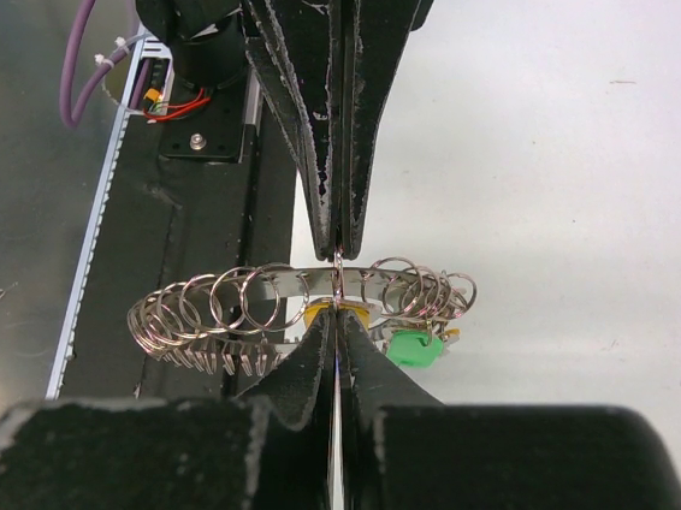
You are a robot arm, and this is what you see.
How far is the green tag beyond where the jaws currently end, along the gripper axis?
Roughly 2.2 cm.
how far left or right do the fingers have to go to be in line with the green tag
Close to 3.3 cm to the right.
